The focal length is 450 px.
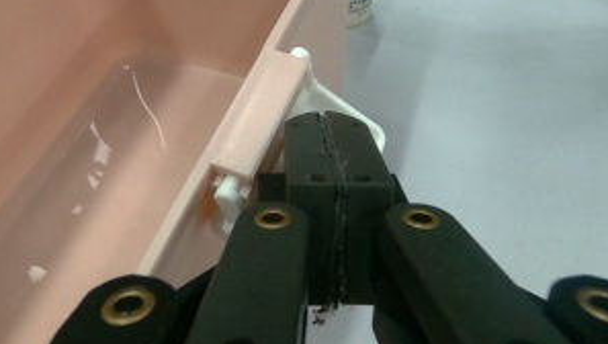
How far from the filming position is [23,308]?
0.20m

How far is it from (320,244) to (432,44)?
224 millimetres

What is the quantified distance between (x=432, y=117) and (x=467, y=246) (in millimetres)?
187

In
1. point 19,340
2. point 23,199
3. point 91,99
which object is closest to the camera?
point 19,340

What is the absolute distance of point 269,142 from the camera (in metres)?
0.08

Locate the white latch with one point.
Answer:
[377, 130]

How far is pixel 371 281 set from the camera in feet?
0.28

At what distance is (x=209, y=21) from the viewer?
23.4 cm

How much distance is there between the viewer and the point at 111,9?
245 mm

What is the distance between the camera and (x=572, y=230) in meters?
0.21

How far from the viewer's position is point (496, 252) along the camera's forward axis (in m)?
0.21

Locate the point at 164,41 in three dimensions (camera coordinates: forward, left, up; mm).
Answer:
(261, 83, 78)

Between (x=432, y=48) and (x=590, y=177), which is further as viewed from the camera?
(x=432, y=48)

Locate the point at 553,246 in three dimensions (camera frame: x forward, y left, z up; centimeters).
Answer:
(20.7, -11.5, -3.4)

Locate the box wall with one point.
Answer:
(318, 7)

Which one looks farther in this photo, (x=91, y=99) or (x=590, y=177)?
(x=91, y=99)

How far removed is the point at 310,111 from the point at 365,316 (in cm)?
12.1

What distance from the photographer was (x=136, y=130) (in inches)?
9.69
